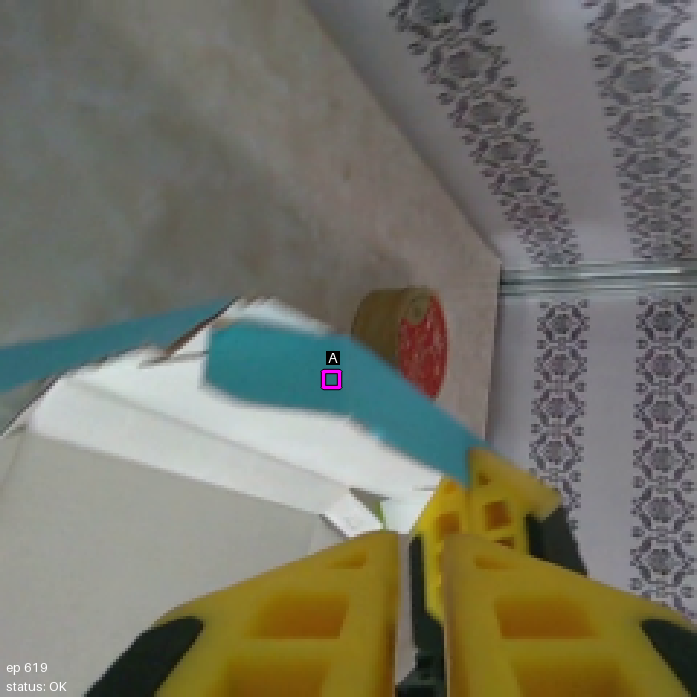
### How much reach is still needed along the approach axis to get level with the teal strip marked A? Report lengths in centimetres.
Looks like 6.0 cm.

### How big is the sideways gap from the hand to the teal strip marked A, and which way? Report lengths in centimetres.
Roughly 2.3 cm to the left for the teal strip marked A.

